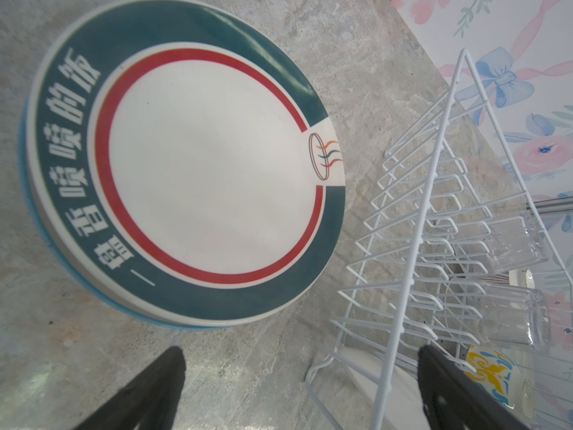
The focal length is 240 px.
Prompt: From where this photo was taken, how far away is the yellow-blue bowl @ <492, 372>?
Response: about 296 millimeters

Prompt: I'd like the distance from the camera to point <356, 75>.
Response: about 315 millimeters

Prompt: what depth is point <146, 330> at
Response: about 160 millimeters

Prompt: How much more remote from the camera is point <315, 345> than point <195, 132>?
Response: about 42 millimeters

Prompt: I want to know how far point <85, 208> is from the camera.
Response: about 123 millimeters

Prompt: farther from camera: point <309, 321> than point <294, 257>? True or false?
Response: true

